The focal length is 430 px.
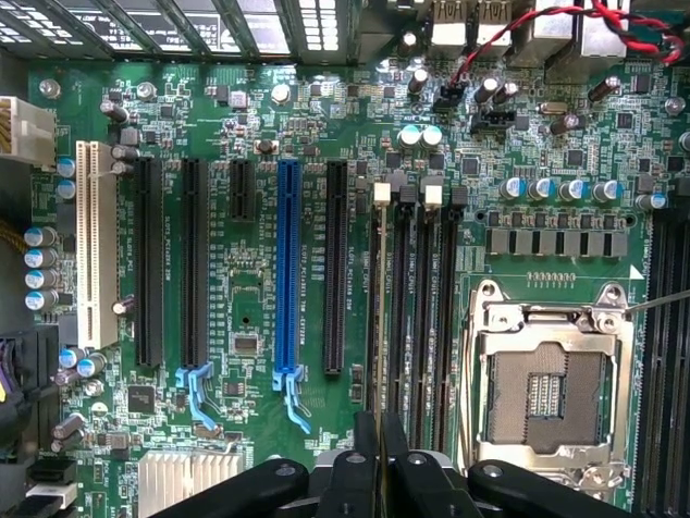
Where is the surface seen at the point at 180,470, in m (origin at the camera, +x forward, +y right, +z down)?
(0.190, -0.074, 0.095)

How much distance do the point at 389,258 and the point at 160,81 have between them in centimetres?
12.7

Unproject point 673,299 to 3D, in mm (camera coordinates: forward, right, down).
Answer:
(161, 125, 16)

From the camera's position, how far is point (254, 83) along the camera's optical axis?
18.8 centimetres

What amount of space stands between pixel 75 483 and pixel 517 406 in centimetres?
20.6

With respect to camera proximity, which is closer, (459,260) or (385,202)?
(385,202)

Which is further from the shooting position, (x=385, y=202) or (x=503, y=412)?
(x=503, y=412)

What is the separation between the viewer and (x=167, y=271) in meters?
0.191

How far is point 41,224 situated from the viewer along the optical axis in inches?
7.48

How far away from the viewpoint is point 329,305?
186 mm

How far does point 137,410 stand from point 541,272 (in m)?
0.194

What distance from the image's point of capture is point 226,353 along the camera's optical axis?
0.194 m

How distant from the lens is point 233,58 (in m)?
0.185

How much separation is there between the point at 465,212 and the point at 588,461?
126mm

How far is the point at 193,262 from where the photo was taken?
18.8cm

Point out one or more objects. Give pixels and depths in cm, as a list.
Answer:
- socket (553, 395): 19.3 cm

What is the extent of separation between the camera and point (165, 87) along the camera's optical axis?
188 millimetres
